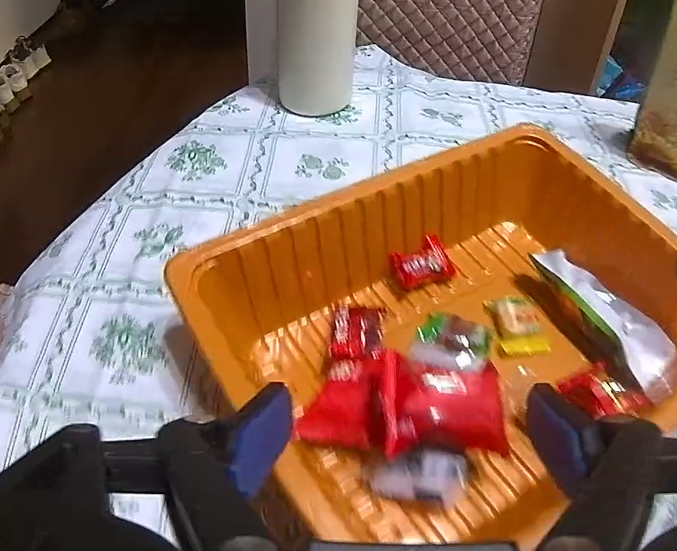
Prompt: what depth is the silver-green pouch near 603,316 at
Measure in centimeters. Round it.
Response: 30 cm.

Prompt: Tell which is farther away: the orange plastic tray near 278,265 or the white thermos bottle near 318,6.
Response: The white thermos bottle.

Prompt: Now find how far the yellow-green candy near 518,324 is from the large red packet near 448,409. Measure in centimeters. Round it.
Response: 10 cm.

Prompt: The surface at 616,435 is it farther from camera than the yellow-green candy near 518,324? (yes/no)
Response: No.

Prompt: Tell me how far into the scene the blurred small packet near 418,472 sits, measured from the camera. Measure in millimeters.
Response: 246 mm.

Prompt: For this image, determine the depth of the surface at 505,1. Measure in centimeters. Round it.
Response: 95 cm.

